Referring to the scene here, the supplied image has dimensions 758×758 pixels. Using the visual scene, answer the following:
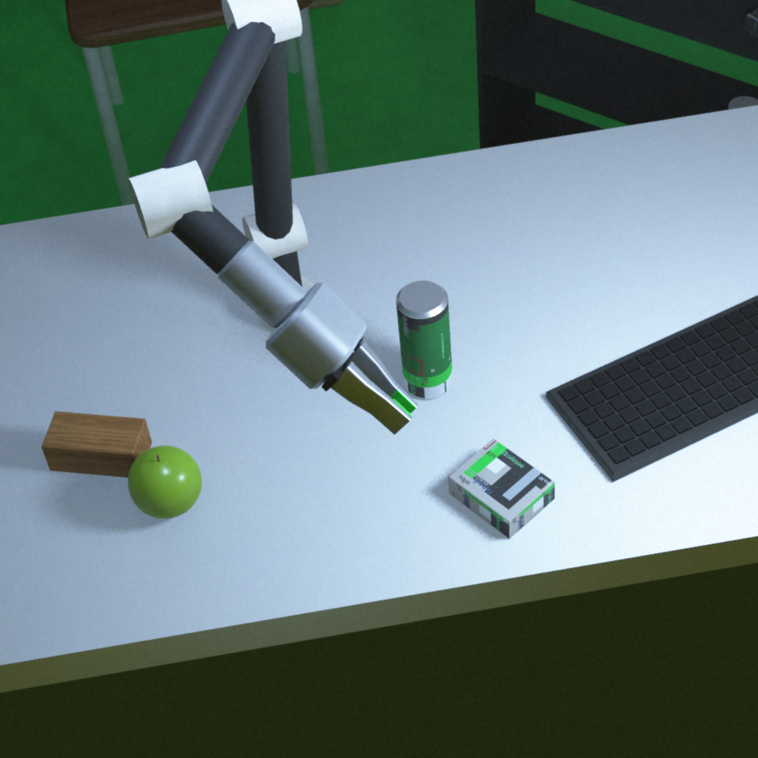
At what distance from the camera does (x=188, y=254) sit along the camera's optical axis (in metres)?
1.919

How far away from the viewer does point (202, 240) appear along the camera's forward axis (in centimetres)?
134.4

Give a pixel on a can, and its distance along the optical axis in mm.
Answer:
(424, 339), 1670 mm

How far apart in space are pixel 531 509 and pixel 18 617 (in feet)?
1.689

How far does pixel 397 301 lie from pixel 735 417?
0.368 m

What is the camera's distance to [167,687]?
3.424ft

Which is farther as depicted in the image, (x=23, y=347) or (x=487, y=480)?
(x=23, y=347)

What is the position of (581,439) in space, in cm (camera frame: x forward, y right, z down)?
(168.8, 20.8, 6.2)

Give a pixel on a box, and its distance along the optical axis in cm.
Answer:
(501, 488), 162.5 cm

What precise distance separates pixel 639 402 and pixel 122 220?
67.1 cm

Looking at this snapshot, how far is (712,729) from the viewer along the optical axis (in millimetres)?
1200

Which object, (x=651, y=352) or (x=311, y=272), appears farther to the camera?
(x=311, y=272)

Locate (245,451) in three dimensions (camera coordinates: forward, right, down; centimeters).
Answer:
(171.8, -14.0, 7.6)

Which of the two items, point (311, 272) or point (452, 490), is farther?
point (311, 272)

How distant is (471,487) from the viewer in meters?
1.629

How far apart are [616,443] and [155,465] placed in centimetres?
46.6

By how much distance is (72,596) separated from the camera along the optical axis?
63.50 inches

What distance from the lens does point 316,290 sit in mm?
1372

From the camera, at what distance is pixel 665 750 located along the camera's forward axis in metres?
1.212
